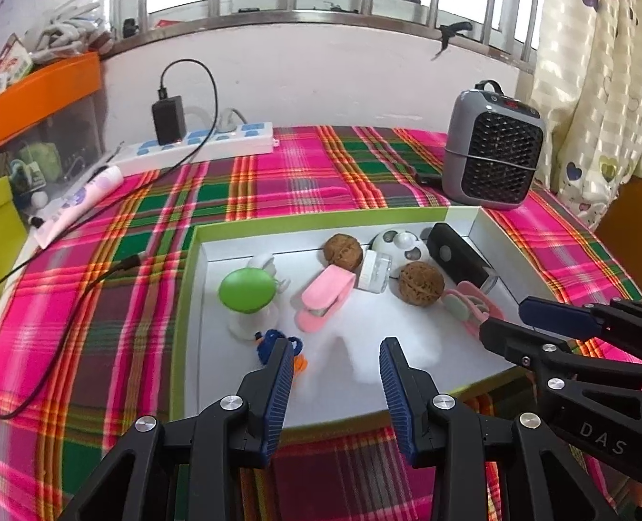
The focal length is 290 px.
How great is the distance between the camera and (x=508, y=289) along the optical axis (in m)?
0.204

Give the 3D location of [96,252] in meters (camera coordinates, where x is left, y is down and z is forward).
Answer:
(0.219, -0.010, 0.224)

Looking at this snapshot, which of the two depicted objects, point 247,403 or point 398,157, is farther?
point 398,157

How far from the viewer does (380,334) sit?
17.6 centimetres

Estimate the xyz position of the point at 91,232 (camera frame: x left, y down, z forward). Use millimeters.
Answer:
(253, -34, 248)

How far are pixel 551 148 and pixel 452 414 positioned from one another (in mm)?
776

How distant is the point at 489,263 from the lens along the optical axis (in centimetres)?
22.6

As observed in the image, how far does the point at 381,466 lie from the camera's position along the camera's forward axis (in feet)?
0.385

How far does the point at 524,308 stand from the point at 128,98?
0.655 metres

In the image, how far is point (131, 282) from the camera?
0.201 metres

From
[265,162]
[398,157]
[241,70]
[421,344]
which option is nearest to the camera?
[421,344]

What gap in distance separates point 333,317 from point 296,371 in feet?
0.154

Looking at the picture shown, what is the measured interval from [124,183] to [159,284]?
0.766 feet

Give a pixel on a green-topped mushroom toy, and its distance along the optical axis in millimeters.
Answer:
(247, 292), 159 millimeters

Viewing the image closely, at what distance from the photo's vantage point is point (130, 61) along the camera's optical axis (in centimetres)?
35.8

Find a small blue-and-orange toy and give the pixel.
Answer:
(268, 343)

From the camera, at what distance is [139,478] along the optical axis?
4.4 centimetres

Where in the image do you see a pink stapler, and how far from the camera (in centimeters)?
(323, 297), 16.6 centimeters

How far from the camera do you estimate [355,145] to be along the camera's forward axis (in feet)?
1.362

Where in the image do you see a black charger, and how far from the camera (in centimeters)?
(168, 120), 33.2 centimeters

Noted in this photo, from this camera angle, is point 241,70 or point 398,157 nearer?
point 398,157
